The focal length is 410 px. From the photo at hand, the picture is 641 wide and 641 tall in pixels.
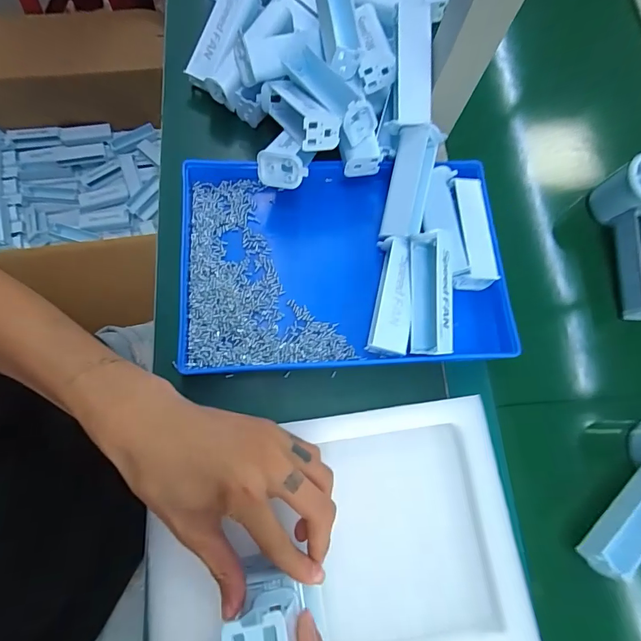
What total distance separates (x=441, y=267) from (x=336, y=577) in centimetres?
25.1

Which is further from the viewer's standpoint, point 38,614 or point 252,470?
point 38,614

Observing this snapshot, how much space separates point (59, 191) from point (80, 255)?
27.7 centimetres

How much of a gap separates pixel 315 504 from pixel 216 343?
156 mm

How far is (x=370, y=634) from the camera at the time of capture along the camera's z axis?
0.956 ft

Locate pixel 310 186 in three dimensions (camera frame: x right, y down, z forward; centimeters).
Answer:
(-1.0, -13.0, 40.0)

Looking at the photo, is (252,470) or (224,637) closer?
(224,637)

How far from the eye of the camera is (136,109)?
33.95 inches

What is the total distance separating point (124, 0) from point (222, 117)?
0.789 m

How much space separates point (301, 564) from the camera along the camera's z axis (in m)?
0.254

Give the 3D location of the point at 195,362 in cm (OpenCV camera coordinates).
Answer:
(-10.1, 3.4, 33.4)

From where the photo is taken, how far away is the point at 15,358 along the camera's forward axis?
27.3 centimetres

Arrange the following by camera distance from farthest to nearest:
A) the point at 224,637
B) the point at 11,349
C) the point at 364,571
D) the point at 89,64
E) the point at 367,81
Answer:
the point at 89,64, the point at 367,81, the point at 364,571, the point at 11,349, the point at 224,637

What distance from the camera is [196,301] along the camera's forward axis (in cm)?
34.8

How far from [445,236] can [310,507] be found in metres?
0.227

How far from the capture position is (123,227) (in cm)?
87.6

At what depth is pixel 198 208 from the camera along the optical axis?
37.7 cm

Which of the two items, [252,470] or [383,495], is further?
[383,495]

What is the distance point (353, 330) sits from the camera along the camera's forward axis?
0.361 meters

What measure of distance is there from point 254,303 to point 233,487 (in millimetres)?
171

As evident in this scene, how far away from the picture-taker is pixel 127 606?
40.2 cm

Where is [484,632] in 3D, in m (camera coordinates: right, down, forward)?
(0.114, 0.217, 0.287)

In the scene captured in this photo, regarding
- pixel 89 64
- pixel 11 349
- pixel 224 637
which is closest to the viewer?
pixel 224 637
